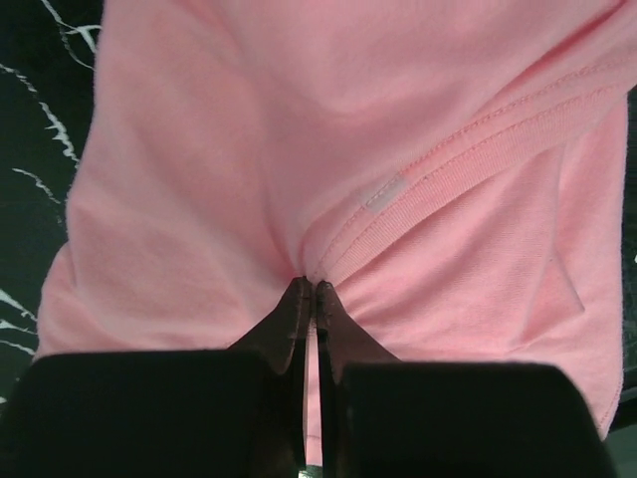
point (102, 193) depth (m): 0.14
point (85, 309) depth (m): 0.16
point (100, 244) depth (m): 0.15
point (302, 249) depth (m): 0.15
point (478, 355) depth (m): 0.17
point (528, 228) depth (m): 0.15
